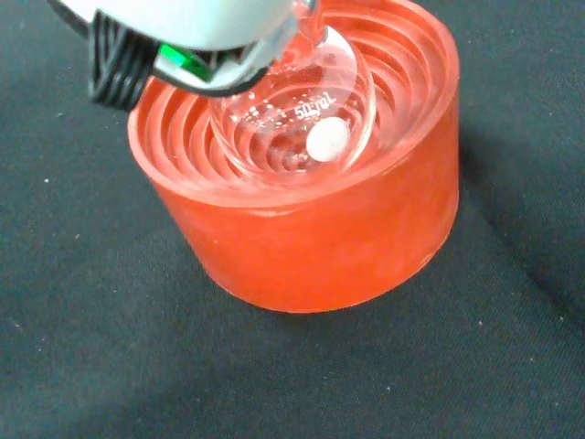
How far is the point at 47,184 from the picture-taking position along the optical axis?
23.6 centimetres

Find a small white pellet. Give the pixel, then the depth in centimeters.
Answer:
(327, 138), 14.7 centimeters

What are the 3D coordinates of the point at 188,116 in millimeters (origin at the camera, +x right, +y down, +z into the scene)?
(-33, -32, 175)

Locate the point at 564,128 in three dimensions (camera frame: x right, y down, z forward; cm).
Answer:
(9.1, -3.1, 19.0)

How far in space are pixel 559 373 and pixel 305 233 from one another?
0.072 m

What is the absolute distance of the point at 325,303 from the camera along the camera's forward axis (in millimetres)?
161

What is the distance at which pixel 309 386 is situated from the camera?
5.96 inches

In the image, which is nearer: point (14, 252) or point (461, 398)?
point (461, 398)

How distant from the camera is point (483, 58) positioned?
0.223 meters

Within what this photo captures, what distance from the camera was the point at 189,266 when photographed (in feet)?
0.619

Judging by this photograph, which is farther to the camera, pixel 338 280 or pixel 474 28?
pixel 474 28

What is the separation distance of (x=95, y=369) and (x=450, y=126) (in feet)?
0.410

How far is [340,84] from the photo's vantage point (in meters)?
0.149

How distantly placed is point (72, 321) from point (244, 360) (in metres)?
0.064

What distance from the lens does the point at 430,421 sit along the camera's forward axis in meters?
0.139

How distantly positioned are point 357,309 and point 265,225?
4.5cm

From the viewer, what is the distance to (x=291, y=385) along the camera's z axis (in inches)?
6.02

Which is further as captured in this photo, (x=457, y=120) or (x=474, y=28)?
(x=474, y=28)
